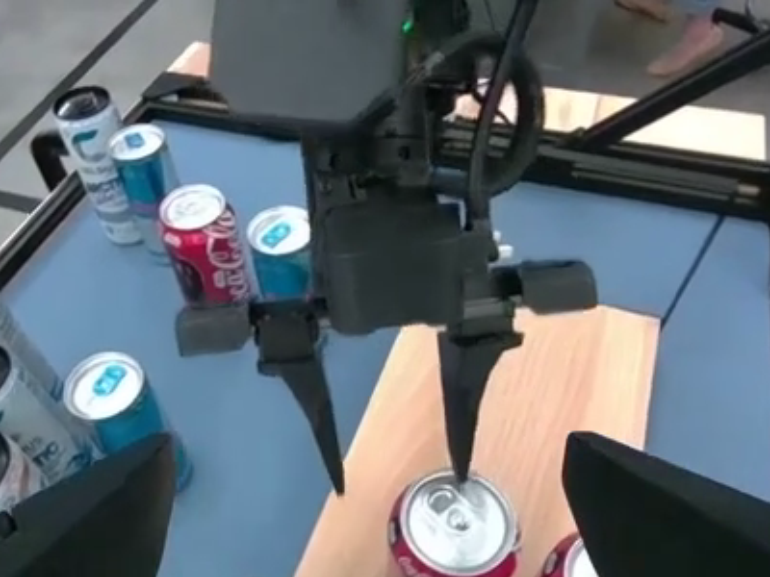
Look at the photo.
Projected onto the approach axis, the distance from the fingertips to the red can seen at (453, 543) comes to 14 cm.
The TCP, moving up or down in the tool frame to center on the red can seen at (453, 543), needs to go 13 cm down.
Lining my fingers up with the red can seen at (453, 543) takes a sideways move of 5 cm right.
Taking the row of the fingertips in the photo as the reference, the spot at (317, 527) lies below it.
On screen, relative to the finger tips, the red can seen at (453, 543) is lower.
